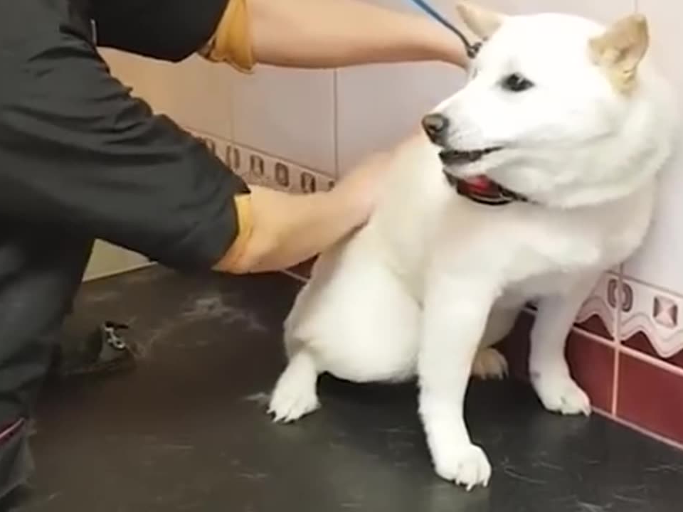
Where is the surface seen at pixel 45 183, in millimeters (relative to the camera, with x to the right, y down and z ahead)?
(-192, -47, 936)

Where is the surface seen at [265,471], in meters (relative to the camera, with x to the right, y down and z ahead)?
(-0.06, 0.17, 1.17)

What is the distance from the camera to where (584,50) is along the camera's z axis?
3.34 ft

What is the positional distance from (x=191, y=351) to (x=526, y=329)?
1.09 ft

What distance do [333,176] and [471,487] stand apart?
467 mm

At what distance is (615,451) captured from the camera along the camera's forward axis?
120 cm

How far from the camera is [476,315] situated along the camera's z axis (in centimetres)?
113

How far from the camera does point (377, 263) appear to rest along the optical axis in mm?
1262

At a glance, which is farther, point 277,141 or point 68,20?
point 277,141

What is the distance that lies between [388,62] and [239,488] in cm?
38

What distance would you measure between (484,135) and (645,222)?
194 mm

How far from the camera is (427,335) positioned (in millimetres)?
1154

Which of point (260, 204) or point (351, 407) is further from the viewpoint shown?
point (351, 407)

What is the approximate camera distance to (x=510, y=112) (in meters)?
1.02

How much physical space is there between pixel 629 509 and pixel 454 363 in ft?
0.57

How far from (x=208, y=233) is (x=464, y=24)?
34cm

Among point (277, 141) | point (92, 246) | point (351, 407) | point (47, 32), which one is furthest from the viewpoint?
point (277, 141)

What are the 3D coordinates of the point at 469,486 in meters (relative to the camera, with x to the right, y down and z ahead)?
(0.10, 0.18, 1.13)

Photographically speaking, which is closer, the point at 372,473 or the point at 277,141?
the point at 372,473

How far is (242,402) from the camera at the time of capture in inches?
51.4

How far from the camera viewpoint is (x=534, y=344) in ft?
4.15

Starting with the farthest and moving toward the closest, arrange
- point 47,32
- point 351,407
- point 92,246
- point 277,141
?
point 277,141, point 351,407, point 92,246, point 47,32

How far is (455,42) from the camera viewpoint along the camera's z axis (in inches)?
46.6
